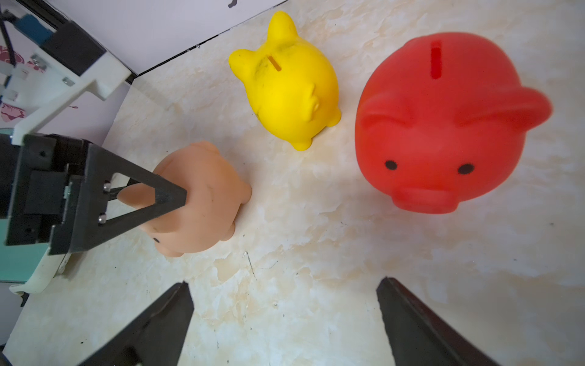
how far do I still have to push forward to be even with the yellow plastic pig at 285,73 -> 15.6 centimeters
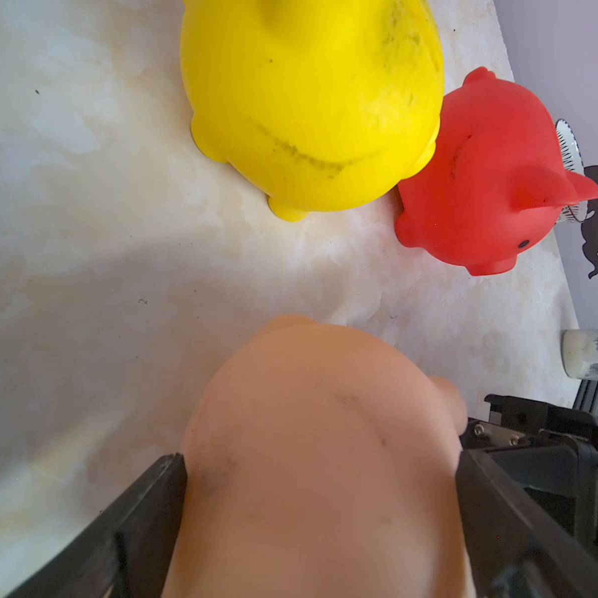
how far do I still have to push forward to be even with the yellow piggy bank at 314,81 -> 6.3 centimeters
